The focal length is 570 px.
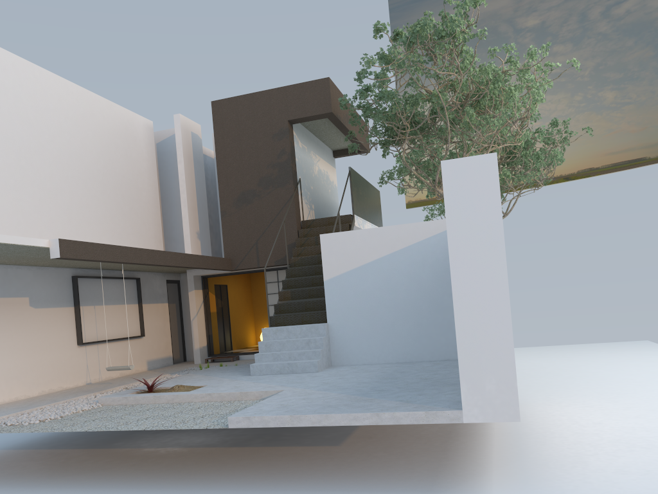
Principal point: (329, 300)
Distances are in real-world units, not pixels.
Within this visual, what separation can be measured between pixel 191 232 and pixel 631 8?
16643 millimetres

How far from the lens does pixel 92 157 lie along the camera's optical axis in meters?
11.3

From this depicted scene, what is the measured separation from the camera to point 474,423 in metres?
7.80

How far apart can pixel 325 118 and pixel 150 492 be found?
871 cm

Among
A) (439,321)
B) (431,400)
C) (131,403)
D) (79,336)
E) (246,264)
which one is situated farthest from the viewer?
(246,264)

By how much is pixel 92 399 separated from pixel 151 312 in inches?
175

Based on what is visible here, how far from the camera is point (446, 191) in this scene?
5086 mm

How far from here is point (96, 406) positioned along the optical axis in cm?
795

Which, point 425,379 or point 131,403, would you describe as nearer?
point 425,379

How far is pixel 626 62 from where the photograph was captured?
62.9 ft

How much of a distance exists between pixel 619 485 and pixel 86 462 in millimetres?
6312

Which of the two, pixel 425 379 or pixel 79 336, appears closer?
pixel 425 379

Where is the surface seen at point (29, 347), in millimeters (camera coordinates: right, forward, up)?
(-4972, 9429, -780)

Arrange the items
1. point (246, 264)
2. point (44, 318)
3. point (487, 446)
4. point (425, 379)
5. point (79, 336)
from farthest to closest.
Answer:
1. point (246, 264)
2. point (79, 336)
3. point (44, 318)
4. point (425, 379)
5. point (487, 446)

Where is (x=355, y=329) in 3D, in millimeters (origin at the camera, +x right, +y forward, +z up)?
(447, 9501, -474)

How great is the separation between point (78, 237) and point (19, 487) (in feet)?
18.0

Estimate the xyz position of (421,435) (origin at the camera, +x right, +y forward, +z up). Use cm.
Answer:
(121, 737, -175)

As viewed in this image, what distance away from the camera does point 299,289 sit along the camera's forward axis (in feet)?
35.2

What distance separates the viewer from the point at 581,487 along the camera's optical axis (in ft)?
16.5

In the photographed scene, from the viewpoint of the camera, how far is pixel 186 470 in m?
6.68

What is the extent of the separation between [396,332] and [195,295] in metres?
5.71

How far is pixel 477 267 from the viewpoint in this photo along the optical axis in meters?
5.02

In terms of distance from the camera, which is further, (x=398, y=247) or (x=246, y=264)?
(x=246, y=264)
